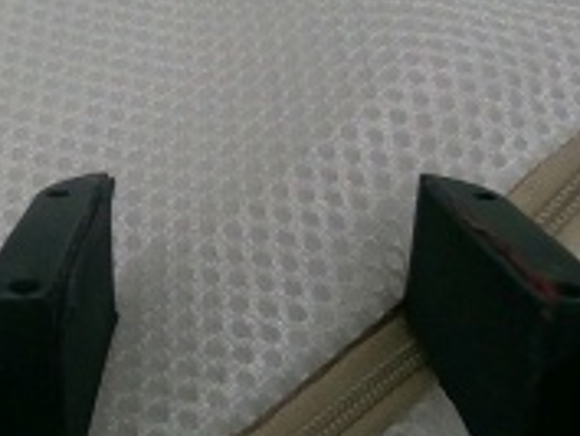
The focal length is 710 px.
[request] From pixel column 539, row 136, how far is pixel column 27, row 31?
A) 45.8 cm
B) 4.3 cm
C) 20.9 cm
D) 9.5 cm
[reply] D) 9.5 cm
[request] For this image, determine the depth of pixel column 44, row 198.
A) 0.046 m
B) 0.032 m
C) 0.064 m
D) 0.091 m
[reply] D) 0.091 m
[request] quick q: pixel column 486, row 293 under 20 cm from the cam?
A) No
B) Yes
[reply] B) Yes
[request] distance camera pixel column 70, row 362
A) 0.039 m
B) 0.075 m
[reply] B) 0.075 m
